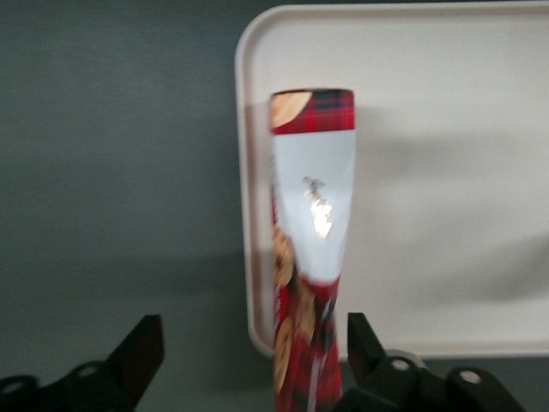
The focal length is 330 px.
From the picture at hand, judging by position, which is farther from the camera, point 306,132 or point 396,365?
point 306,132

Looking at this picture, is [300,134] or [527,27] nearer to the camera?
[300,134]

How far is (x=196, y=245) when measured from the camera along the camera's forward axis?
0.898 ft

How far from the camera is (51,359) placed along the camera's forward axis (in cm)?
30.3

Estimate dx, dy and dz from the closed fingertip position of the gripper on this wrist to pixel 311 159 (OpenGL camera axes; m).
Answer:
(0.030, 0.079, -0.007)

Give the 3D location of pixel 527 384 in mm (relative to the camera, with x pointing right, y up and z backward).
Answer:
(233, -162, -309)

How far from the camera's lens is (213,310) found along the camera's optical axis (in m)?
0.290

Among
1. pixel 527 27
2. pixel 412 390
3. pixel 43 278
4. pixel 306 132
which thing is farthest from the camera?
pixel 43 278

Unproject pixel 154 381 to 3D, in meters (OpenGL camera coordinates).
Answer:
(-0.114, -0.160, -0.310)

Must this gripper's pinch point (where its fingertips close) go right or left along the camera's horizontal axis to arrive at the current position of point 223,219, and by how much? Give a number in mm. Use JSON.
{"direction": "left", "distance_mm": 31}

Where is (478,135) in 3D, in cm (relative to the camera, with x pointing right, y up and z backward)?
(15.3, 5.7, -25.1)

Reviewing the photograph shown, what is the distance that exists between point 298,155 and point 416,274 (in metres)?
0.174

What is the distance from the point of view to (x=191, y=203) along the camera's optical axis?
265mm

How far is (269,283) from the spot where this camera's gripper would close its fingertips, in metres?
0.120

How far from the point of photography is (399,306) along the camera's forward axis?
0.948ft

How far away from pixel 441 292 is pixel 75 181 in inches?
12.41

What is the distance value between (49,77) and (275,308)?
24.0cm

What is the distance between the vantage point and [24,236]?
0.271 metres

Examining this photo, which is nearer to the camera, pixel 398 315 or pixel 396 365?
pixel 396 365

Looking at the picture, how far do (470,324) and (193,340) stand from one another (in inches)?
9.75

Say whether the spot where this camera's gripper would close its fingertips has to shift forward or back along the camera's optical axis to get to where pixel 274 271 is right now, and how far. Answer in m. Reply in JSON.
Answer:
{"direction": "forward", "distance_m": 0.100}

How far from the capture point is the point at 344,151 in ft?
0.559

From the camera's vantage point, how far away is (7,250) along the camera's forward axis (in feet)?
0.900

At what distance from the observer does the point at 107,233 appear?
27.1 cm

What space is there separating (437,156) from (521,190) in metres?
0.076

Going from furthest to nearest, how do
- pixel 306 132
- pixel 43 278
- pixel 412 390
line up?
pixel 43 278 > pixel 306 132 > pixel 412 390

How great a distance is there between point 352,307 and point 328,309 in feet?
0.388
